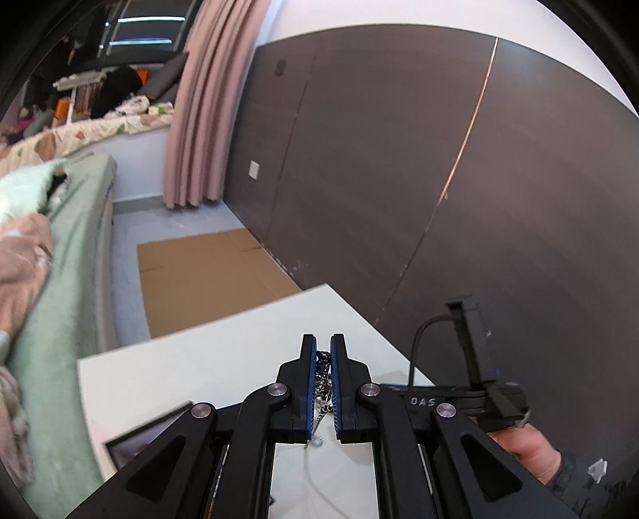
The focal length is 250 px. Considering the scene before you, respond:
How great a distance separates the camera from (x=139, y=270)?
35.73 inches

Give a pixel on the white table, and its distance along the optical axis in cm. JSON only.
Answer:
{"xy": [224, 359], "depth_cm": 28.2}

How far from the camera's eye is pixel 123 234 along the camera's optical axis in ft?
3.440

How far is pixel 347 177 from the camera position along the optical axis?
0.803 metres

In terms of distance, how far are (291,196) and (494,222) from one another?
0.826 meters

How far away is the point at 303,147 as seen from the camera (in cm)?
92.9

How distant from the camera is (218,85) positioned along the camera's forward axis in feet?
3.293

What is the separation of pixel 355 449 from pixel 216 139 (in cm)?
162.6

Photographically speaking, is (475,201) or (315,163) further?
(315,163)

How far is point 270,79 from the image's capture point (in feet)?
3.231

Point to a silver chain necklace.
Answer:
(322, 389)

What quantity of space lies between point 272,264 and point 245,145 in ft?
2.474

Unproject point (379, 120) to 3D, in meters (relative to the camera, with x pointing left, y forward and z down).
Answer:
(-0.185, 0.651, -0.498)

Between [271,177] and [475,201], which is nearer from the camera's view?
[475,201]

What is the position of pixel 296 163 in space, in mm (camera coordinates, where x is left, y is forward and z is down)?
(108, 982, -495)

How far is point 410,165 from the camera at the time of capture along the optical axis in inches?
24.46

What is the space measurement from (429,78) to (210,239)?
4.119ft

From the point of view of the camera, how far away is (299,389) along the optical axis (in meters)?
0.080
